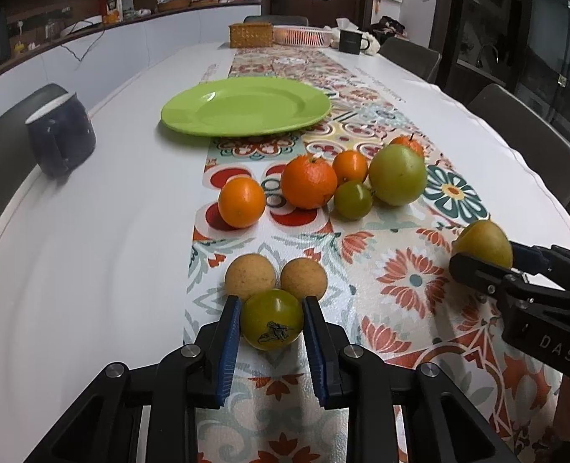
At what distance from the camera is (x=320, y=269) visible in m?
0.14

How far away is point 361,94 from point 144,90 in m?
0.43

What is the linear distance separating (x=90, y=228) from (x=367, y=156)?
27.3 centimetres

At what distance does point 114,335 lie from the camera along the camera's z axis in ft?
0.39

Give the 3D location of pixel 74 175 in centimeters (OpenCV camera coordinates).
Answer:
(-24.5, -6.9, 22.2)

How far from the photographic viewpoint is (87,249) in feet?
0.52

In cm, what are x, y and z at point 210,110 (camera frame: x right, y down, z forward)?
(-9.7, -16.3, 30.6)

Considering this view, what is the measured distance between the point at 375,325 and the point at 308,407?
6.0 cm

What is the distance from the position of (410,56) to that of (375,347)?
3.324 ft

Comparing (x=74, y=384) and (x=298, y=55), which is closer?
(x=74, y=384)

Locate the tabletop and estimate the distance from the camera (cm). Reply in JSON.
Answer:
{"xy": [66, 289], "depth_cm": 13.2}

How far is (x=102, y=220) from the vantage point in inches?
6.98

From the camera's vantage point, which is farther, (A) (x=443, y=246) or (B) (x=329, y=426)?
(A) (x=443, y=246)

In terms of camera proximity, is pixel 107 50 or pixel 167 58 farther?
pixel 107 50

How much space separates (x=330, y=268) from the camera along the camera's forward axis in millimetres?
160

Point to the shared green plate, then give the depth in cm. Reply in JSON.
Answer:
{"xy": [245, 107], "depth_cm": 31.3}

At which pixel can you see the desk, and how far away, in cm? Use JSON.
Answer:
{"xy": [78, 272], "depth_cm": 14.3}

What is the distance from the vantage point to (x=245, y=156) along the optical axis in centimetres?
23.9

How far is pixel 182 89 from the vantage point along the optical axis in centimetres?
39.6

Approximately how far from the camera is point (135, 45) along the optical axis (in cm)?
118.4
